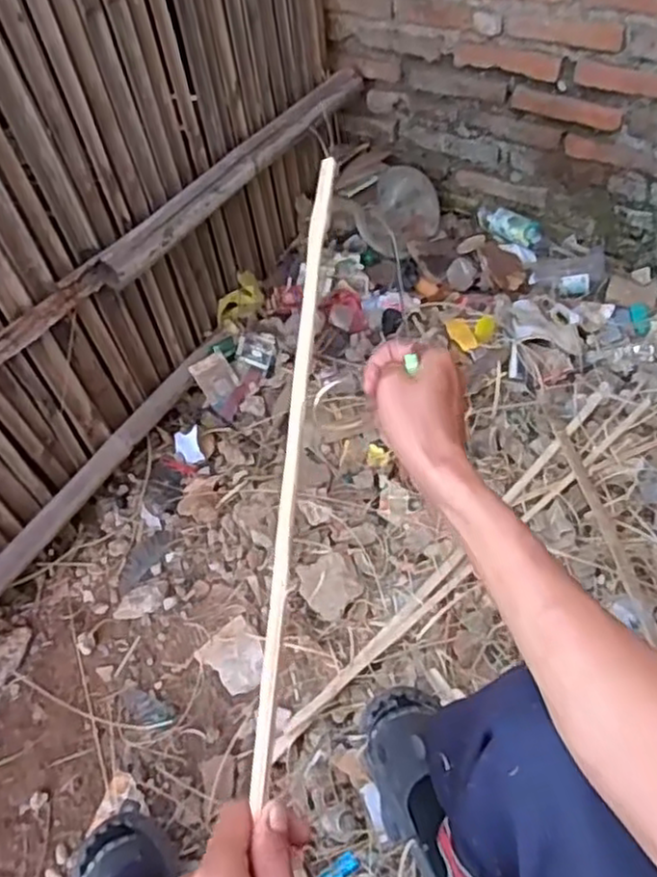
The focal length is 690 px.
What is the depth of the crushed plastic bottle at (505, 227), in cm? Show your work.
Edge pixels: (477, 213), (541, 240)
Actual span ≈ 15.1 cm
Apparent span = √((541 - 477)² + (240 - 213)²) = 69 px
Distance from the camera = focal length · actual span / apparent span = 690 · 15.1 / 69 = 151.0 cm
